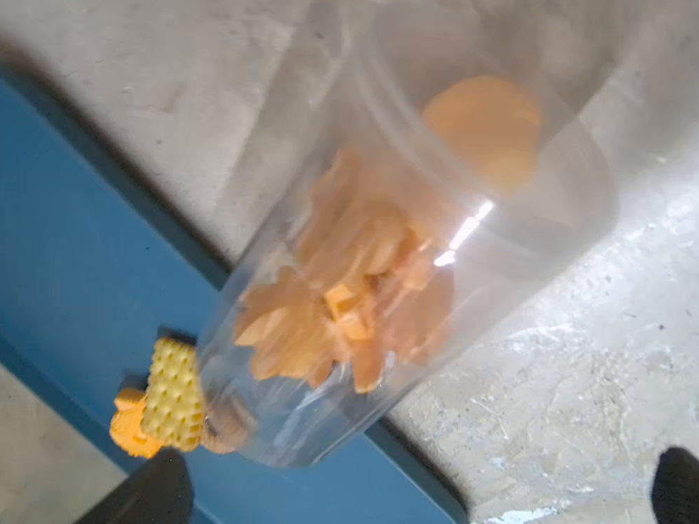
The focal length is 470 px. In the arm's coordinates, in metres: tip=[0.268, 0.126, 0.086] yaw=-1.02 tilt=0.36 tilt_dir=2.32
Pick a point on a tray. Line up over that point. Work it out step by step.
Tray: at (58, 264)
Where the gripper would land: (502, 255)
Offset right in the image: about -0.226 m
Offset up in the image: about -0.057 m
Image right, in the arm's axes = (cos(yaw), sin(yaw)) = (cos(-1.02), sin(-1.02)) = (0.523, -0.852)
Image up, in the arm's axes = (-sin(yaw), cos(yaw)) = (0.852, 0.523)
Move = offset right * image right + offset up * image up = -0.226 * (0.523, -0.852) + (-0.057) * (0.852, 0.523) = (-0.167, 0.163) m
Goal = tip + move = (0.268, 0.126) + (-0.167, 0.163) = (0.101, 0.289) m
Distance to move = sqrt((-0.167)^2 + 0.163^2) = 0.233 m
Lined up to begin with (within 0.02 m)? 0.233 >= 0.02, so no
